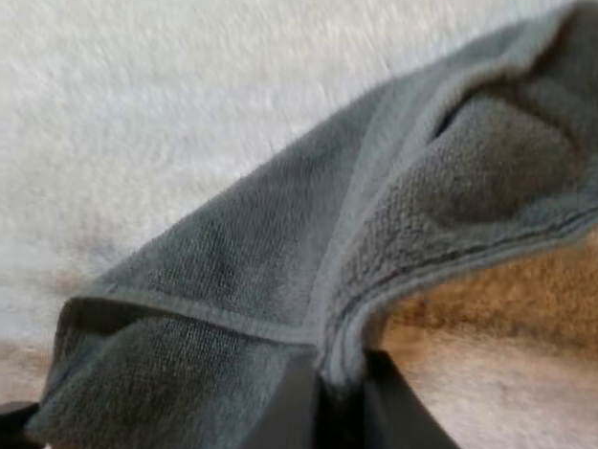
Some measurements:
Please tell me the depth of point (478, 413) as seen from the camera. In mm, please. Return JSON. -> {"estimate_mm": 285}
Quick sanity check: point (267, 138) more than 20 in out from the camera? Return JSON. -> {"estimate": false}
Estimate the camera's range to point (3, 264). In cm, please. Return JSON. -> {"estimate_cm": 37.9}
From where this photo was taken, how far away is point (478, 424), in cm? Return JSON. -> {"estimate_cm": 28.5}
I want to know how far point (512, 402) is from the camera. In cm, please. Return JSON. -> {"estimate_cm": 28.0}
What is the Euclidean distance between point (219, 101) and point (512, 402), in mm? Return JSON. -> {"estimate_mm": 218}
